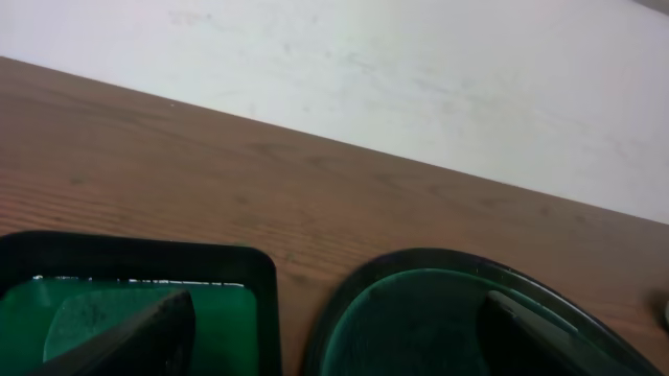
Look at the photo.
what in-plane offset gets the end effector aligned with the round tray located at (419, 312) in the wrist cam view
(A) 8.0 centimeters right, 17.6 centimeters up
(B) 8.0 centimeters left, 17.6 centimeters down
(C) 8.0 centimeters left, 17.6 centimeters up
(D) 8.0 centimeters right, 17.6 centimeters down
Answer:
(D)
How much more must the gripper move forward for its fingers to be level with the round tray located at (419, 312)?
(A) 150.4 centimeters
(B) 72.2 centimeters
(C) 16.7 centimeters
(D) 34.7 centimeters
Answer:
(C)
